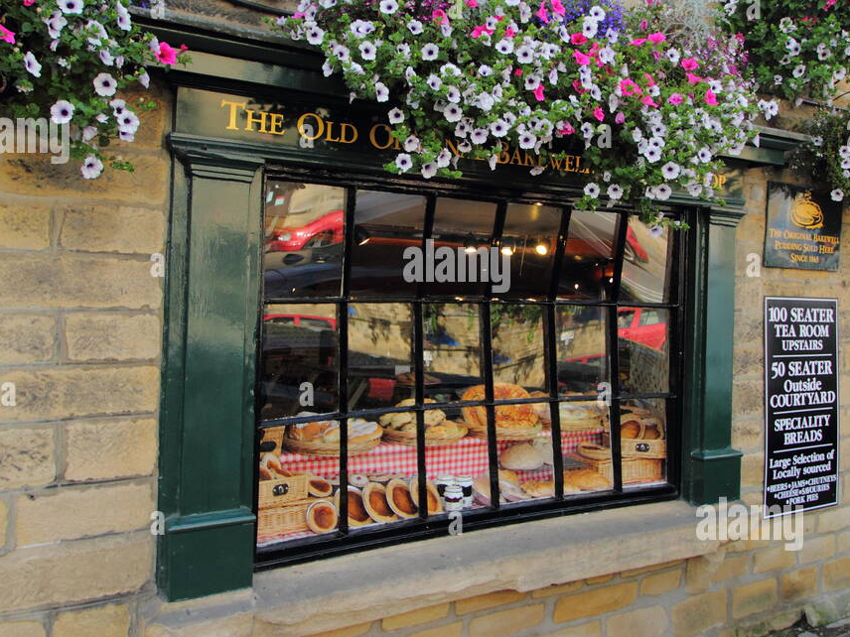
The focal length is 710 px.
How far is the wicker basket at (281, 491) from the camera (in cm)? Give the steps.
Edge pixels: (258, 493), (309, 485)
Real size ≈ 23.8 cm
Apparent size = √((309 − 258)² + (493 − 485)²) = 52 px
Depth = focal length × real size / apparent size = 710 × 23.8 / 52 = 325.0 cm
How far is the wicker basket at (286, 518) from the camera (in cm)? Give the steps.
Edge pixels: (257, 525), (306, 516)
Real size ≈ 23.0 cm
Apparent size = √((306 − 257)² + (525 − 516)²) = 50 px
Depth = focal length × real size / apparent size = 710 × 23.0 / 50 = 326.6 cm
